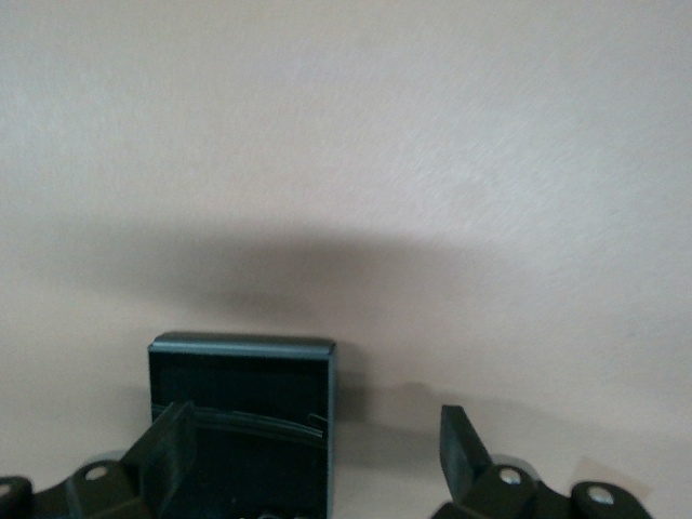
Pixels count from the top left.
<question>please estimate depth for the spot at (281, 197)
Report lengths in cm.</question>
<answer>16.6 cm</answer>
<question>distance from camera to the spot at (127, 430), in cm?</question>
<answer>18.1 cm</answer>
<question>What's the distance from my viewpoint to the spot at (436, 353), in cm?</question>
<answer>16.7 cm</answer>
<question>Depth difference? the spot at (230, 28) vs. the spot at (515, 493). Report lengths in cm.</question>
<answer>6.3 cm</answer>
